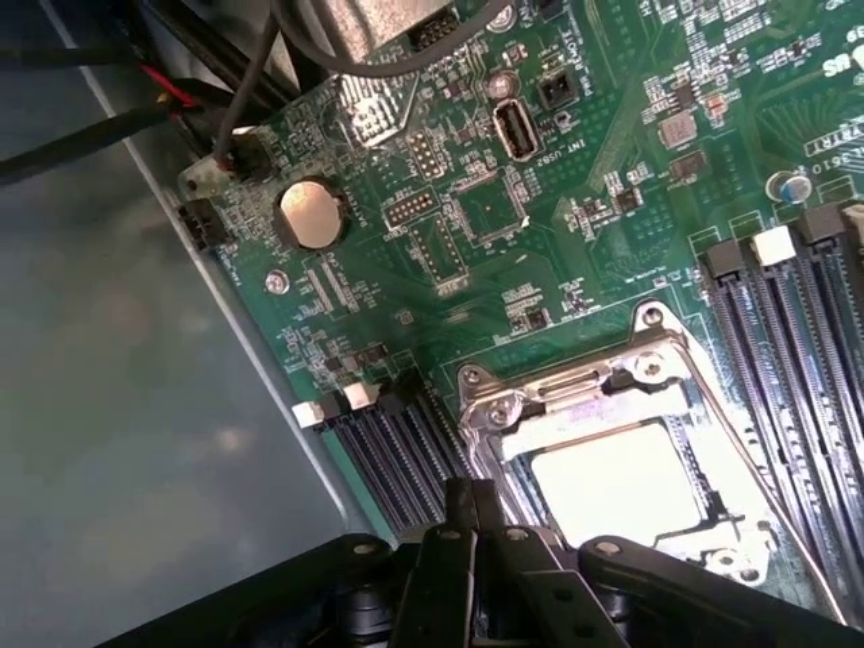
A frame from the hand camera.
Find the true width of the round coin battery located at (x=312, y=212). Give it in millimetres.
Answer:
I'd put it at 21 mm.
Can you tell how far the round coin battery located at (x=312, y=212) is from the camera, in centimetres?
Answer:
Roughly 15.6 cm.
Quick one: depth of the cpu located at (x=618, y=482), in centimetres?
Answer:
The depth is 16.1 cm.
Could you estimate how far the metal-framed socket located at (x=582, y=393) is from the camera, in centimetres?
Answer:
15.5 cm or so.
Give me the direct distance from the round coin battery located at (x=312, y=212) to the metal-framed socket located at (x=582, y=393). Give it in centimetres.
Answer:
Around 9.5 cm.
